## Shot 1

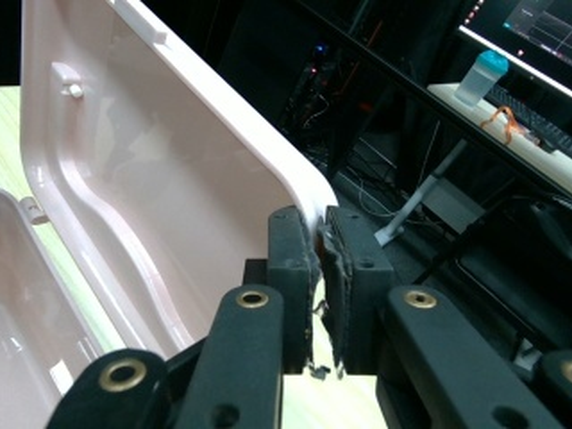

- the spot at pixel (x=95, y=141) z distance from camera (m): 0.24
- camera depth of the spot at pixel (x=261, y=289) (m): 0.07
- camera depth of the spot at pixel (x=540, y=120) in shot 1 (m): 1.27
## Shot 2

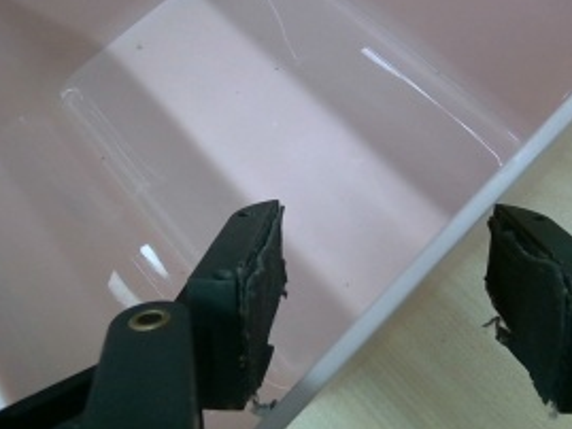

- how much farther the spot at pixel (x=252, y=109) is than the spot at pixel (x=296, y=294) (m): 0.03
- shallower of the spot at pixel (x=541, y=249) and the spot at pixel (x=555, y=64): spot at pixel (x=541, y=249)
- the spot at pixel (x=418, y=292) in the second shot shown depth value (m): 0.18
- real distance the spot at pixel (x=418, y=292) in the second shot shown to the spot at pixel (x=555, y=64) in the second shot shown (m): 0.12
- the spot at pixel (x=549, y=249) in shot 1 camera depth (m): 1.08
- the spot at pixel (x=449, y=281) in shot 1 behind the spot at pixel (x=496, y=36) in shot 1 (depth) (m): 0.46
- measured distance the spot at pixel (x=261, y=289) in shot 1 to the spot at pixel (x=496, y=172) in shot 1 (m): 1.69
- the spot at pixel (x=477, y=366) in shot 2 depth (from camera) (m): 0.17
